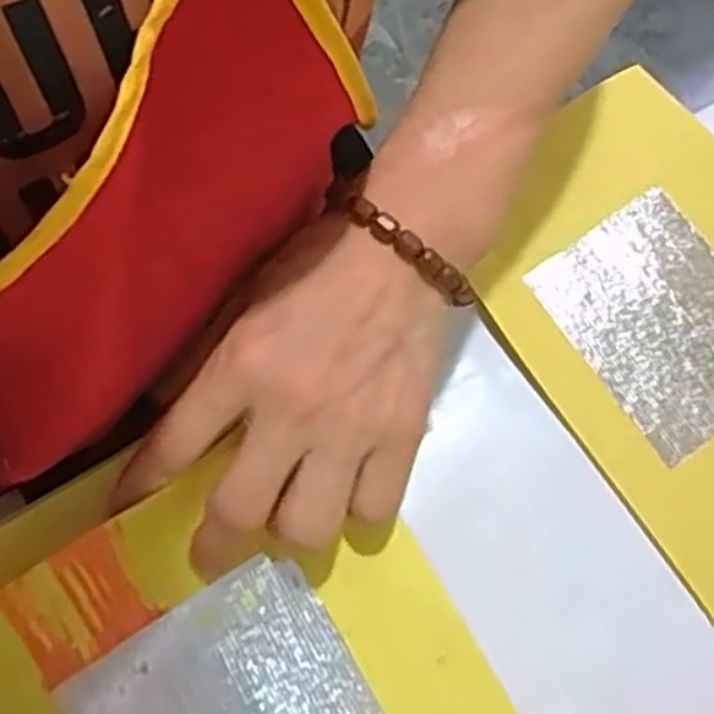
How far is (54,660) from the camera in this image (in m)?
0.313

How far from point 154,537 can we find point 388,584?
8.4 centimetres

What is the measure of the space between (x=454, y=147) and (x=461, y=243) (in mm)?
32

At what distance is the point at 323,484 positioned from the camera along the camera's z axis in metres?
0.295

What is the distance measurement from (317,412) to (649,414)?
0.211 meters

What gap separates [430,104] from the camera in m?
0.300

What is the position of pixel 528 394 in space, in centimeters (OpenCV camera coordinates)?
(8.0, 1.5, 44.0)

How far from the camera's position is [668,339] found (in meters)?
0.448

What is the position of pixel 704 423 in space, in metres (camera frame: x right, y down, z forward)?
(0.161, 0.027, 0.443)

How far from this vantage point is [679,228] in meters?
0.459

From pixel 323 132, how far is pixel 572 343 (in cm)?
20.7

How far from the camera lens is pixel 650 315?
0.450m

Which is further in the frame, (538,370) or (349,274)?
(538,370)

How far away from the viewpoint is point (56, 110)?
175mm

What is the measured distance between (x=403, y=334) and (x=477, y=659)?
0.117m

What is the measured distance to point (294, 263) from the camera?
0.296m

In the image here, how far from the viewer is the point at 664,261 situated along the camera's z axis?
1.493ft

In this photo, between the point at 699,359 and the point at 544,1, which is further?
the point at 699,359

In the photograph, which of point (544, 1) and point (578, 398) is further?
point (578, 398)

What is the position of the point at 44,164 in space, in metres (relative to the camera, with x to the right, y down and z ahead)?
(-0.067, -0.041, 0.185)

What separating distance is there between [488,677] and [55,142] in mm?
241
